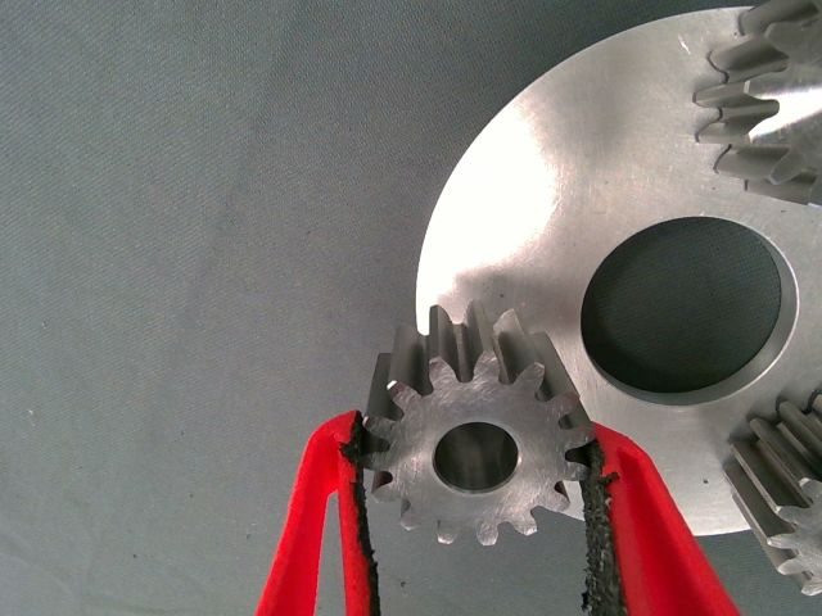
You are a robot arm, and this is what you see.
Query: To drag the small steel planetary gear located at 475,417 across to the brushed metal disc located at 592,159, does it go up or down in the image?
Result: up
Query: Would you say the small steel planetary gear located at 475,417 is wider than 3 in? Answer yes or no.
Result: no
